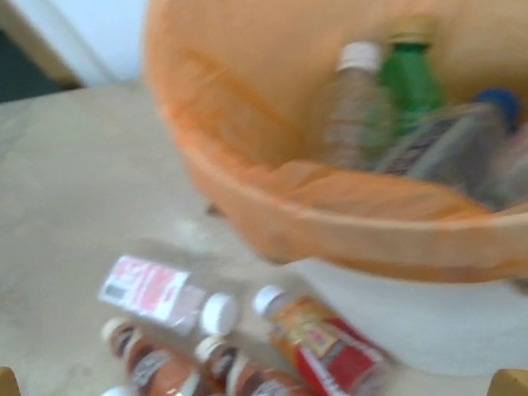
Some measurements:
### will need to grip the white label at (145, 288), how wide is it
A) 2.8 cm
B) 21.0 cm
C) 5.5 cm
D) 10.7 cm
C

### Which of the brown bottle at (173, 388) and the blue cap at (501, 97) is the camera farther from?
A) the blue cap
B) the brown bottle
B

